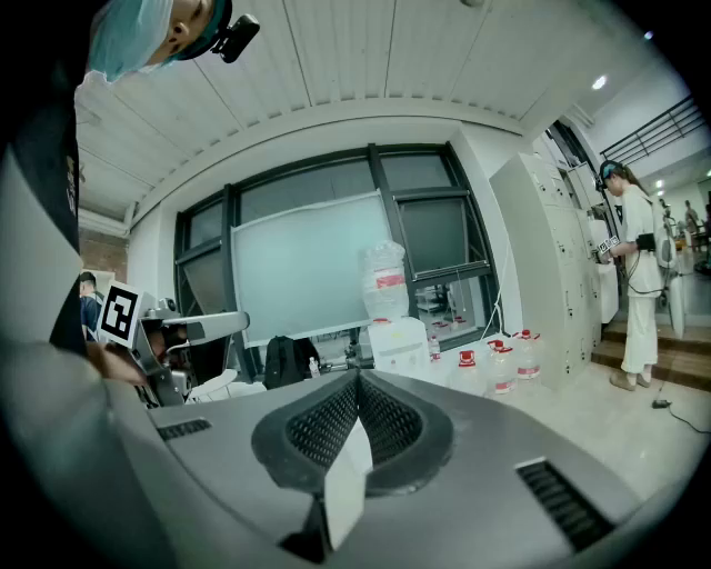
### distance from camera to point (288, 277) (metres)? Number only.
1.591

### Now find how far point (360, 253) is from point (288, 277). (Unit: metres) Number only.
0.926

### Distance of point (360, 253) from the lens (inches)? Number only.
39.4

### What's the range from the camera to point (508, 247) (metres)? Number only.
1.206

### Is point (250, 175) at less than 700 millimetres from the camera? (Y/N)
N

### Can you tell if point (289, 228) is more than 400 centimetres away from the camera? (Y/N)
N

